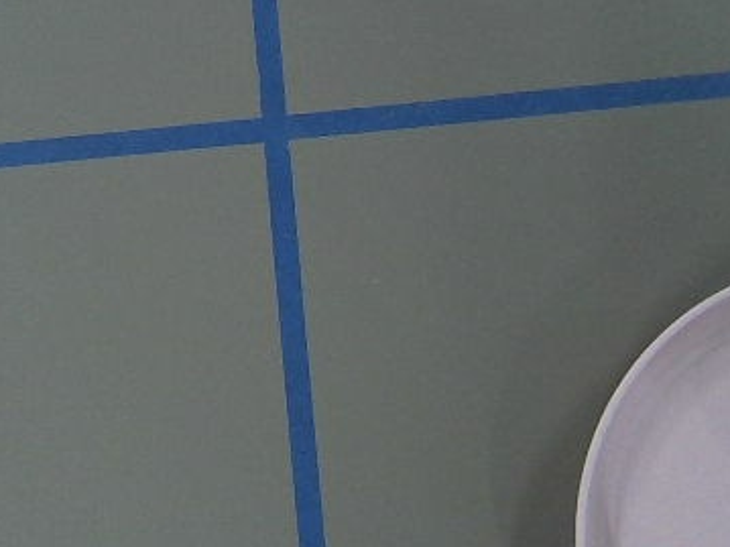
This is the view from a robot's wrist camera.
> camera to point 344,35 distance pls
It's 38.0 cm away.
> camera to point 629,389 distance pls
It's 34.5 cm away.
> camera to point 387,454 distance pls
It's 36.8 cm away.
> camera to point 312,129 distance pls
It's 37.7 cm away.
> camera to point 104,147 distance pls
It's 37.2 cm away.
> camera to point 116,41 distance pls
It's 37.5 cm away.
